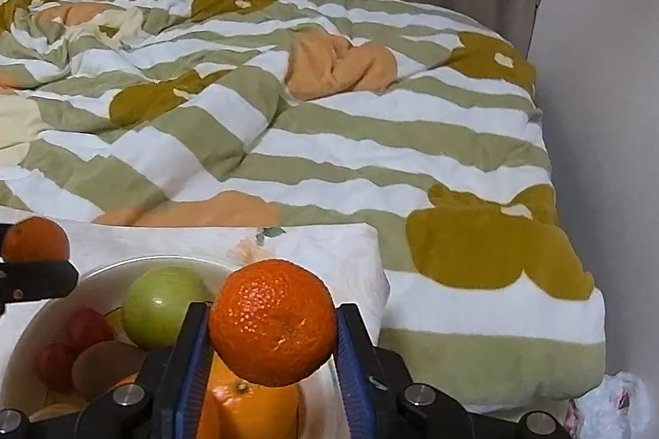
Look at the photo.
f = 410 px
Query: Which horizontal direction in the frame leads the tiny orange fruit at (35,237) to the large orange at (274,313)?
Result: right
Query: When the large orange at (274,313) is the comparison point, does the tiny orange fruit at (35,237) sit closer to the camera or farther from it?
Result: farther
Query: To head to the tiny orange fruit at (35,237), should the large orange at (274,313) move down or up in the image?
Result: up
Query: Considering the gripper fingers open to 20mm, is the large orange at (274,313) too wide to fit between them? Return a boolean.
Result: True
